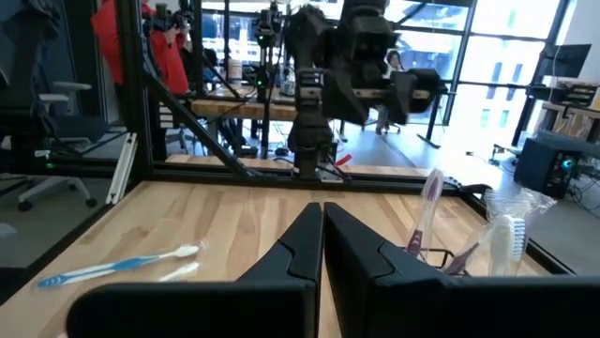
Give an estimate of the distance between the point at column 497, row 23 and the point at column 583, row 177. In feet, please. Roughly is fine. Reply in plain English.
It's about 8 feet.
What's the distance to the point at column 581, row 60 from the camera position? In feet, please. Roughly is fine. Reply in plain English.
It's roughly 10 feet from the lens.
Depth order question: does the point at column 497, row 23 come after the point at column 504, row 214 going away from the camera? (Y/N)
Y
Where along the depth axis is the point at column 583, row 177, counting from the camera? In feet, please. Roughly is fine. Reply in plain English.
The camera is 10 feet from the point at column 583, row 177.
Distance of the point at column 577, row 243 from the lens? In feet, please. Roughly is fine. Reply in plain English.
It's roughly 7 feet from the lens.
